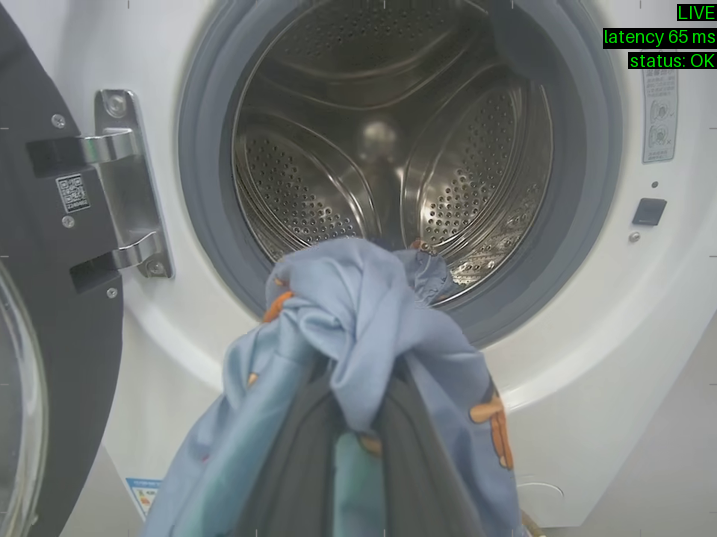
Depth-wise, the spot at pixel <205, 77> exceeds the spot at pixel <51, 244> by 4 centimetres.
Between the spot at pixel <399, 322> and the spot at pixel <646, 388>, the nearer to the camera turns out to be the spot at pixel <399, 322>.
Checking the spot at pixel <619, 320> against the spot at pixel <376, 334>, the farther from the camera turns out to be the spot at pixel <619, 320>.
